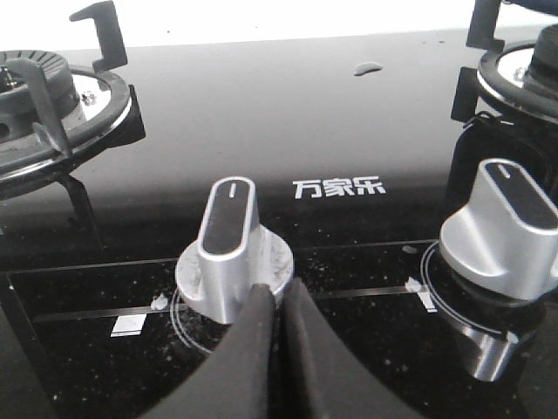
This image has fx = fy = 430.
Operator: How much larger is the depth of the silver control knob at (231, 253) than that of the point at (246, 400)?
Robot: The silver control knob at (231, 253) sits 6.6 cm further back.
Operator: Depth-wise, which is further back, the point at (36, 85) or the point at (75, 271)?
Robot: I'd go with the point at (36, 85).
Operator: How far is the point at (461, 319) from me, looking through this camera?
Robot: 15.6 cm from the camera.
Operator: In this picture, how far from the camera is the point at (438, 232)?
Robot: Estimated at 19.6 cm.
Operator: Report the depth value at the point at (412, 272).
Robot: About 17.6 cm from the camera.
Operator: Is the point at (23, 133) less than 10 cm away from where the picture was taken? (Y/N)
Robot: N
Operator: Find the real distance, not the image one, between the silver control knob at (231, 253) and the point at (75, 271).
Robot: Roughly 9.3 cm in a straight line.
